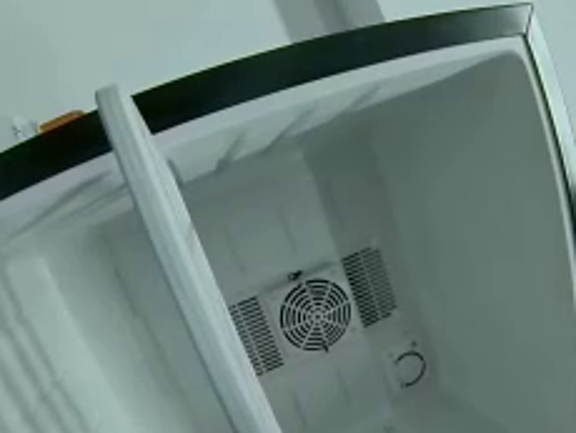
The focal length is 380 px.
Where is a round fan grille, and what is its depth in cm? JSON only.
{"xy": [316, 314], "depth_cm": 42.0}
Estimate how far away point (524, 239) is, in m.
0.264
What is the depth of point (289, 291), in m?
0.410
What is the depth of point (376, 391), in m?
0.450
